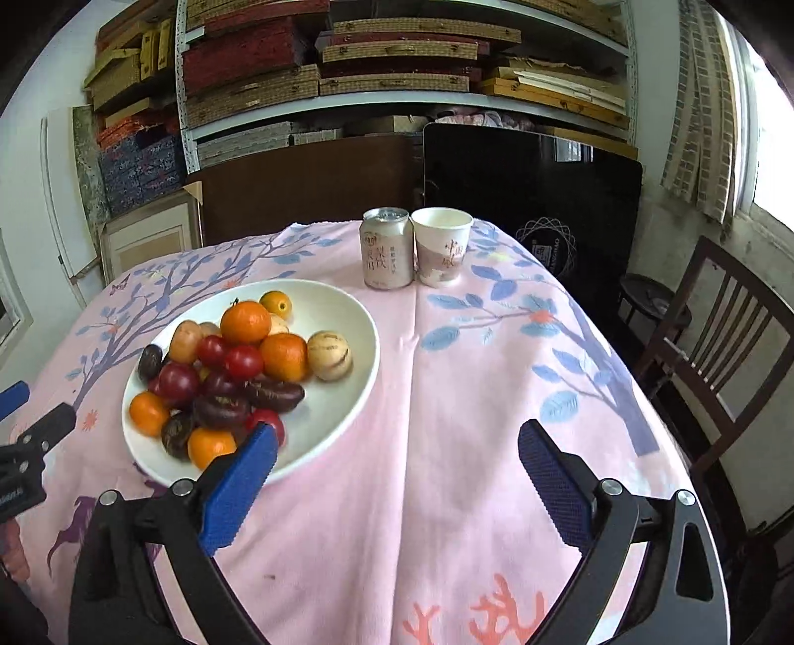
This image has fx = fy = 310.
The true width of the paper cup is 2.3 in.
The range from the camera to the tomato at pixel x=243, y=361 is 8.0 in.
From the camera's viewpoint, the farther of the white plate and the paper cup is the paper cup.
